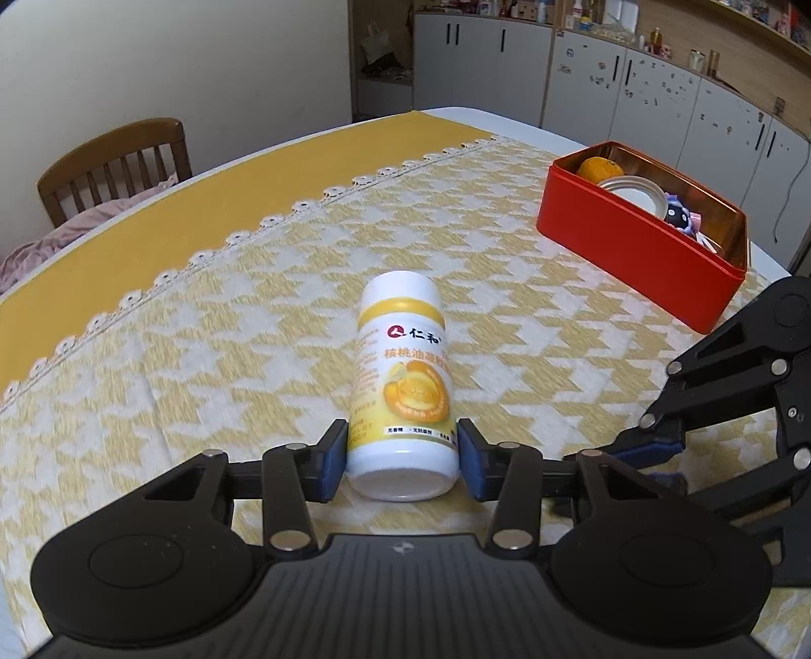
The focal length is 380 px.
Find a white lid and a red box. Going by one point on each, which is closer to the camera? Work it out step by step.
White lid: pixel (398, 282), depth: about 18.7 cm
Red box: pixel (694, 282), depth: about 21.7 cm
Comparison: 18.7 < 21.7
Answer: white lid
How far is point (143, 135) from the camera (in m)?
0.652
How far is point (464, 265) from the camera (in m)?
0.273
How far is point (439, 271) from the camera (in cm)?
26.8
